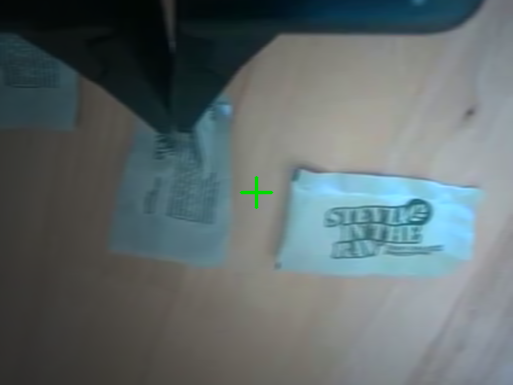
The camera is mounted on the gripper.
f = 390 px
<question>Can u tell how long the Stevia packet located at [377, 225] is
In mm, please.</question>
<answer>61 mm</answer>
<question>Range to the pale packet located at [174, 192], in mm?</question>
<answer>115 mm</answer>
